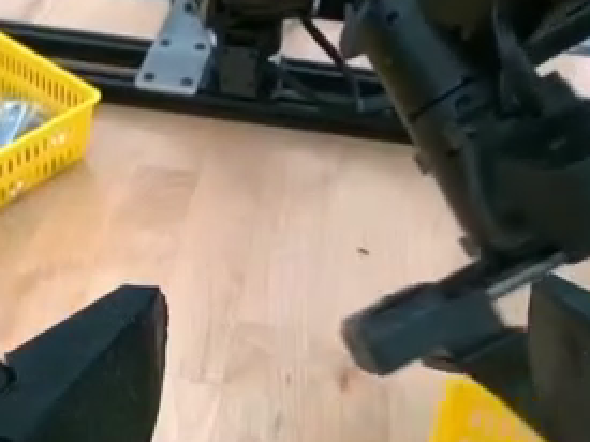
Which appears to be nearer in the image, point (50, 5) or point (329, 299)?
point (329, 299)

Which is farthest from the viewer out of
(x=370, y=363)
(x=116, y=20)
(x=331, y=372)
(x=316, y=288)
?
(x=116, y=20)

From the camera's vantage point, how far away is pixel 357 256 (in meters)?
0.467

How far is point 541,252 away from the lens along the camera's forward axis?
256mm

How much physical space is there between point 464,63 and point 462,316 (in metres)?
0.091

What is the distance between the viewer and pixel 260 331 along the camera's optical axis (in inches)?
16.45

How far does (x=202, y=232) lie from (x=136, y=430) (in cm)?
38.1

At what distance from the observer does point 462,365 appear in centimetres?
25.7

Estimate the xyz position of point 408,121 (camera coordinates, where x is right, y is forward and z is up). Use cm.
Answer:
(4.5, 27.7, 4.0)

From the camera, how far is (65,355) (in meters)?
0.077

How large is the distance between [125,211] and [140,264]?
0.049 meters

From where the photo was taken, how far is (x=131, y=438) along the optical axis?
0.293 ft

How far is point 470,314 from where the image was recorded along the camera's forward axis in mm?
251

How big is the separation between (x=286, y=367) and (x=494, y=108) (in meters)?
0.210

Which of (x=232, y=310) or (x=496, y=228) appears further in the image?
(x=232, y=310)

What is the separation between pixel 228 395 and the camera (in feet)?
1.268

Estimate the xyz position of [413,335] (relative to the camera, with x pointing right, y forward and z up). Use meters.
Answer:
(0.041, 0.246, -0.040)

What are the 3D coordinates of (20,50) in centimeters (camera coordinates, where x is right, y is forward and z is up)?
(-20.6, 50.8, 12.8)

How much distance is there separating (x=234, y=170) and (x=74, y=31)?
0.216 metres

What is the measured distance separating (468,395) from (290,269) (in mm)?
152

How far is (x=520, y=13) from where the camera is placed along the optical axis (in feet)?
0.713

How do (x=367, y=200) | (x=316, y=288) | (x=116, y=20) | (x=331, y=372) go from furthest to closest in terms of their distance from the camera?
(x=116, y=20) > (x=367, y=200) > (x=316, y=288) > (x=331, y=372)

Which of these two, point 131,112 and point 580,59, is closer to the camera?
point 131,112
